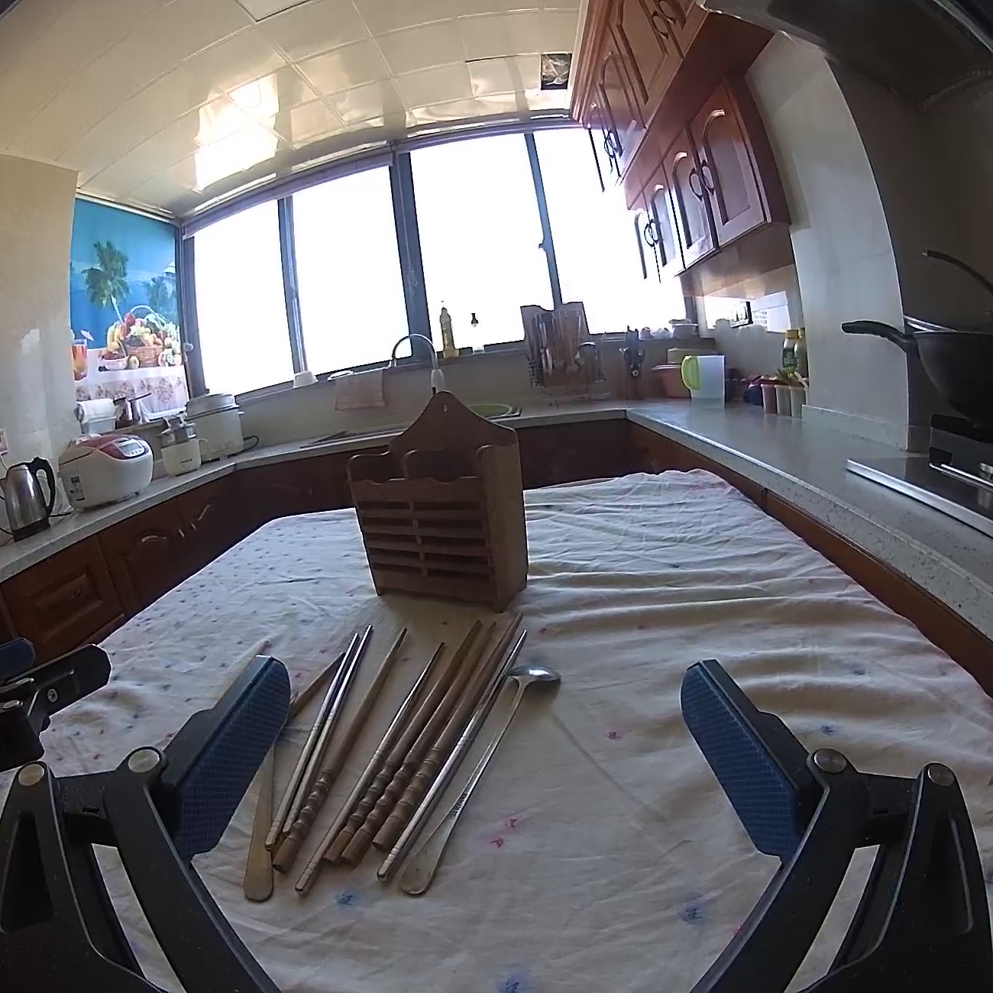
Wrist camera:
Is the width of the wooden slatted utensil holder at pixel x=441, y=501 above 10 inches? Nope
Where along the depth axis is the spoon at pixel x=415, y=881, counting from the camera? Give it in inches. About 6.1 inches
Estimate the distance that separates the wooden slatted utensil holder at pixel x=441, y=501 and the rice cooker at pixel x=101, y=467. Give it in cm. About 127.2 centimeters
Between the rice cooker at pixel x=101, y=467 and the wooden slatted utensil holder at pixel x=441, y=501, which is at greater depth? The rice cooker
